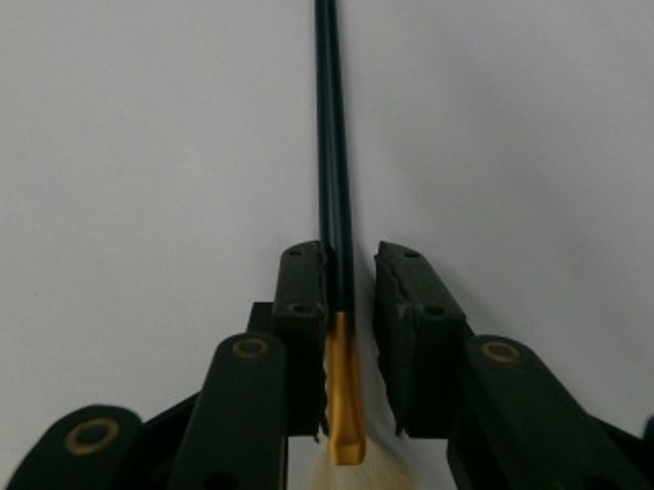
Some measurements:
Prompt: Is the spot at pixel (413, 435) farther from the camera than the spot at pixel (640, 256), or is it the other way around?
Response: The spot at pixel (640, 256).

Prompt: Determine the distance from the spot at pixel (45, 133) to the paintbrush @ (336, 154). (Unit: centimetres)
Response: 8.3 cm.

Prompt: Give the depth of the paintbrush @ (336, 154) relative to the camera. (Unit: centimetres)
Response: 11.5 cm.

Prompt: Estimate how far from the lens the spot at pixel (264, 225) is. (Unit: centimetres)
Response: 11.5 cm.

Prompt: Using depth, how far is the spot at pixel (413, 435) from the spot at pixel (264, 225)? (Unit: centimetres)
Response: 6.3 cm.

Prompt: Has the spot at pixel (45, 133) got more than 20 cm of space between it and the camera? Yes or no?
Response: No.

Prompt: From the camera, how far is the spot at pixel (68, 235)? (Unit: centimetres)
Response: 11.6 cm.

